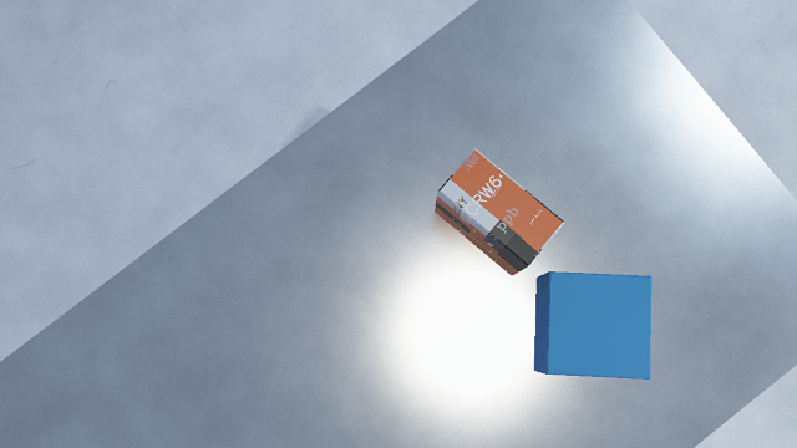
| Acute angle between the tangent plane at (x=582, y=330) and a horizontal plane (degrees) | 0 degrees |
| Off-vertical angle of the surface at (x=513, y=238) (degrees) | 90 degrees |
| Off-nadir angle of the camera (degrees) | 7 degrees |
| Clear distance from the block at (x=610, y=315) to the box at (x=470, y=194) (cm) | 1.0 cm |
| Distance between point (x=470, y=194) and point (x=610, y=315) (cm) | 8.9 cm |
